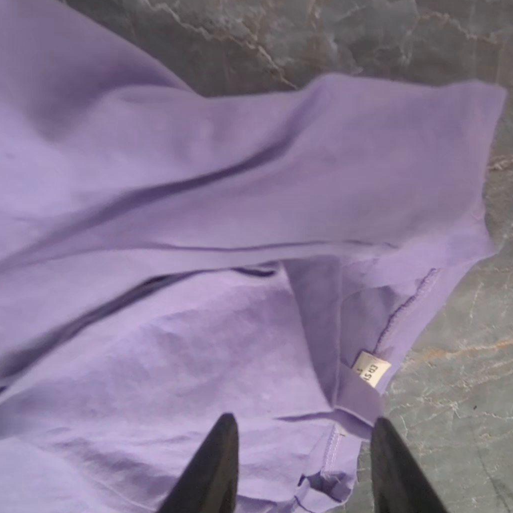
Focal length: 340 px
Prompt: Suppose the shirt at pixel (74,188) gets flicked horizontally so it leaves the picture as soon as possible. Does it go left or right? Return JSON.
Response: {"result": "left"}

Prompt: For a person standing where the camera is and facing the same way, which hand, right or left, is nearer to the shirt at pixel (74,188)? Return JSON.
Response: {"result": "left"}

